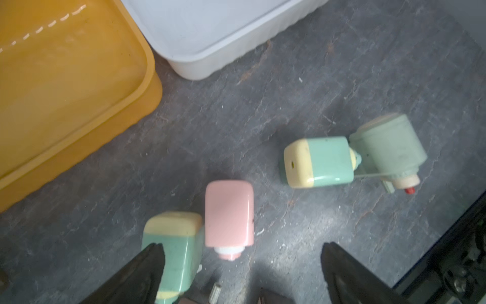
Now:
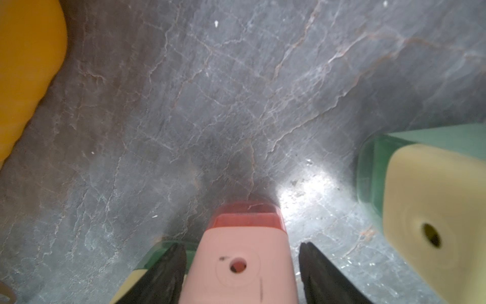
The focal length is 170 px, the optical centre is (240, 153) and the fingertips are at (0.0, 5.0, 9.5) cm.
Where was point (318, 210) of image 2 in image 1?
[265, 189]
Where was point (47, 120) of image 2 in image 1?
[126, 135]
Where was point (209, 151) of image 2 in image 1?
[212, 156]
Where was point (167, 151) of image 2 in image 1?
[190, 155]
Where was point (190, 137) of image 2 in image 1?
[204, 149]
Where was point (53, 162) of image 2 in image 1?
[117, 158]
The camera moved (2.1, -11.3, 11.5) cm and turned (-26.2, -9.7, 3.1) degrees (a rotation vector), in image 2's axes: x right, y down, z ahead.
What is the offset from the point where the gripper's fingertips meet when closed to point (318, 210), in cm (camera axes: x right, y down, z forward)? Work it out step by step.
In image 1: (265, 189)
Lens distortion: small
With the camera's turn undone = (265, 189) rotated by (26.2, 9.7, -3.1) degrees = (296, 107)
Shift in y = 107 - 210 = -103 px
Pixels from centre = 107 - 153 = -46 px
Depth = (focal length * move down - pixels from centre * move ahead) / shift = (170 * (-11.3) - (-46) * 11.5) / (-103) = (-1921 - (-529)) / (-103) = -1392 / (-103) = 13.5 cm
Right of the camera: about 6.2 cm
Down from the camera: about 4.2 cm
From the fingertips = (right, down, depth) - fingertips = (6.2, 4.2, 13.5) - (0.0, 5.0, 9.5) = (6.2, -0.8, 4.0) cm
Between the fingers? no
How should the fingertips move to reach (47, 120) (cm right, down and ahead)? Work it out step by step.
In image 1: (126, 135)
Lens distortion: small
With the camera's turn undone = (126, 135) rotated by (26.2, 9.7, -3.1) degrees = (148, 59)
Shift in x = 148 - 47 = 101 px
Pixels from centre = 148 - 240 = -92 px
Depth = (focal length * move right - pixels from centre * move ahead) / shift = (170 * 2.1 - (-92) * 11.5) / 101 = (357 - (-1058)) / 101 = 1415 / 101 = 14.0 cm
Right of the camera: about -16.0 cm
Down from the camera: about -2.6 cm
From the fingertips = (right, down, depth) - fingertips = (-16.0, -2.6, 14.0) - (0.0, 5.0, 9.5) = (-16.0, -7.6, 4.5) cm
Between the fingers? no
